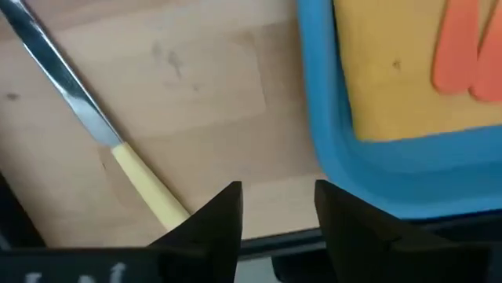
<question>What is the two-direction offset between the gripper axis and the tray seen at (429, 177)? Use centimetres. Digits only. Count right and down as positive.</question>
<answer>[11.6, 2.9]</answer>
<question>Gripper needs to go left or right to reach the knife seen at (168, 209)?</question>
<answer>left</answer>
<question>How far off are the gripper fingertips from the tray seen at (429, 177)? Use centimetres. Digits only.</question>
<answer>13.6</answer>
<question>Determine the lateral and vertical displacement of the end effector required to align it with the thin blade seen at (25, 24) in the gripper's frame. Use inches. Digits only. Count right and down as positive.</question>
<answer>[-5.8, -2.8]</answer>
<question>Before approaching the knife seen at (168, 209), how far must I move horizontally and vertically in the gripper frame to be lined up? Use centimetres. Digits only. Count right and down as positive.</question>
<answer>[-7.6, 5.9]</answer>
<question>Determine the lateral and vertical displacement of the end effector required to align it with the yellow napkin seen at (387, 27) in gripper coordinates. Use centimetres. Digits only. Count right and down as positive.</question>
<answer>[6.3, -6.8]</answer>
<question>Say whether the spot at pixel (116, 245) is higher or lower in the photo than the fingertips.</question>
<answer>lower</answer>
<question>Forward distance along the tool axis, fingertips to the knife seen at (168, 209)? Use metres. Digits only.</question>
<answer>0.070</answer>
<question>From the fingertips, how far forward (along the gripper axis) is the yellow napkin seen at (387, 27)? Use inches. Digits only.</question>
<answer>2.1</answer>
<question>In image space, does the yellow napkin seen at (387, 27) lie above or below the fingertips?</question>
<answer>above</answer>
